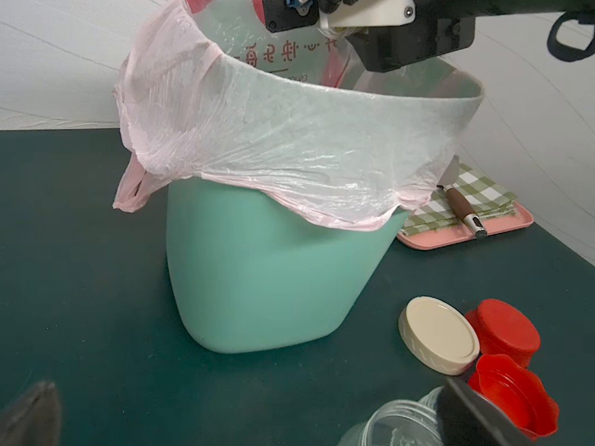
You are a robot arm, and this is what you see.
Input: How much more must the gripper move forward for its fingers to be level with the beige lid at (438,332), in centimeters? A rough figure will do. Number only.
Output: 24
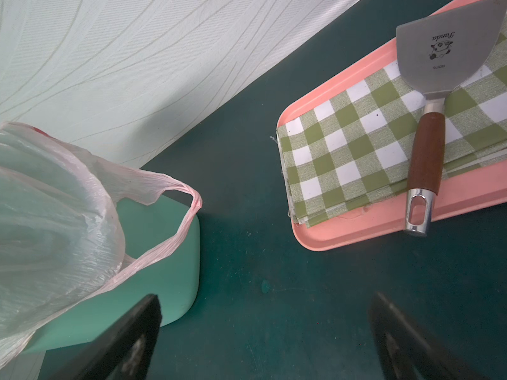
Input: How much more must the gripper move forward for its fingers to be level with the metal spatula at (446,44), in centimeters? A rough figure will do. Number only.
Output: 20
